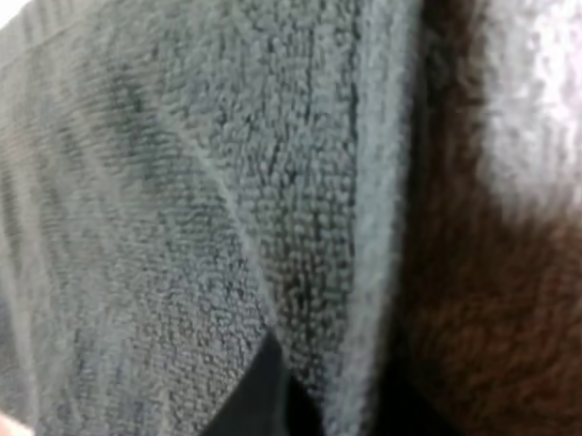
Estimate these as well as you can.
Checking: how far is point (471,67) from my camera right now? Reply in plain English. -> Seen from the camera, point (471,67) lies at a depth of 9 cm.
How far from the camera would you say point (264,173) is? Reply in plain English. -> In camera coordinates, point (264,173) has a depth of 11 cm.
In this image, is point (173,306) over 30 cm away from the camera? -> no
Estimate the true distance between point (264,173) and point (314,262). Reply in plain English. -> The distance from point (264,173) to point (314,262) is 2 cm.
